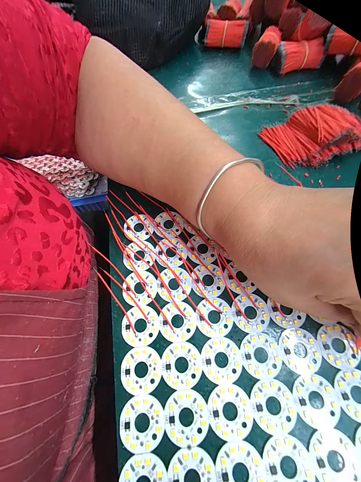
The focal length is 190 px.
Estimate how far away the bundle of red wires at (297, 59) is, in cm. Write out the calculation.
Edge pixels: (271, 60), (325, 55)
Physical size ≈ 8.4 cm
Size in pixels = √((325 - 271)² + (60 - 55)²) = 54 px
Depth = focal length · physical size / size in pixels = 190 · 8.4 / 54 = 29.6 cm
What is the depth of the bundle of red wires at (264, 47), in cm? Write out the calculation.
Edge pixels: (276, 26), (255, 68)
Physical size ≈ 7.7 cm
Size in pixels = √((276 - 255)² + (68 - 26)²) = 47 px
Depth = focal length · physical size / size in pixels = 190 · 7.7 / 47 = 31.1 cm
